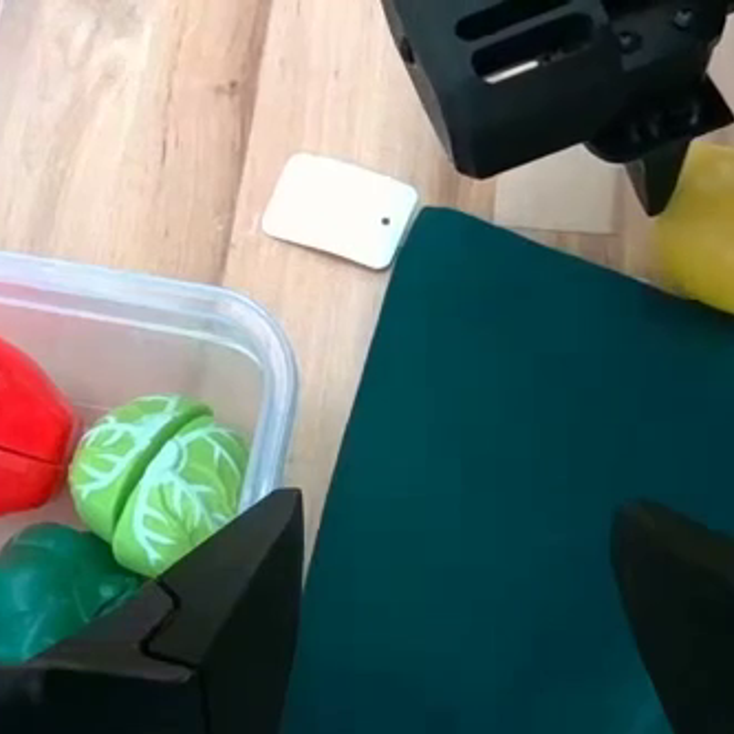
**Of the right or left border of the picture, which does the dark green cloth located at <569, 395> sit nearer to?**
right

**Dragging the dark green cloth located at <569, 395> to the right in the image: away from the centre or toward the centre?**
away from the centre

